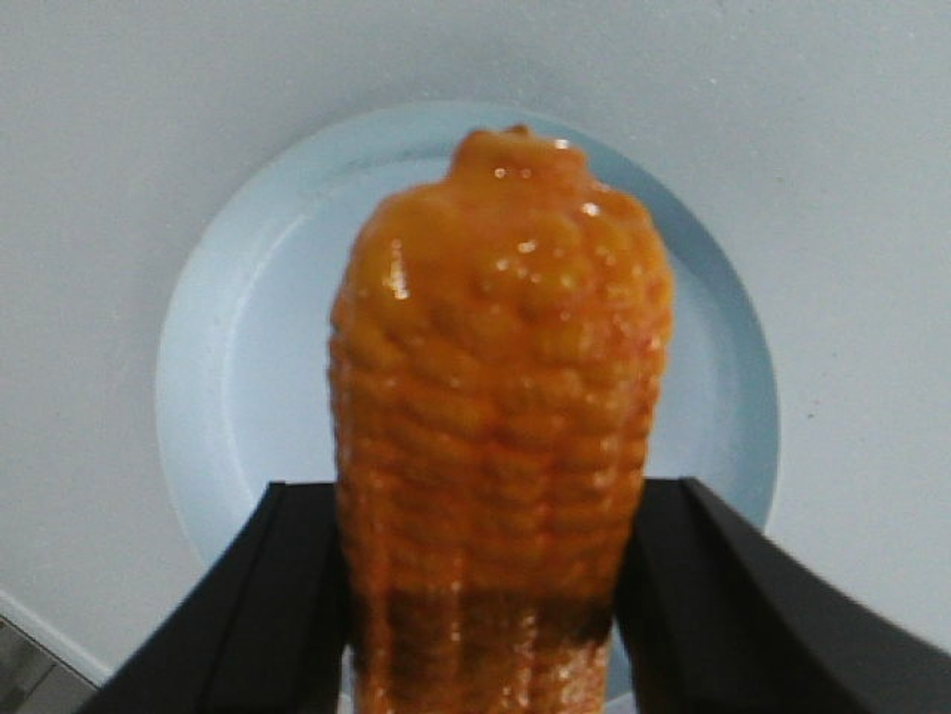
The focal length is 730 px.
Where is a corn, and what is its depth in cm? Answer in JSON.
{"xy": [500, 319], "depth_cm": 8.1}
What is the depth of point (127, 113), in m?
0.240
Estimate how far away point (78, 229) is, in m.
0.248
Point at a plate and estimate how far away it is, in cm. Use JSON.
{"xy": [242, 412], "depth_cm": 24.7}
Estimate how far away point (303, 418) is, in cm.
24.4
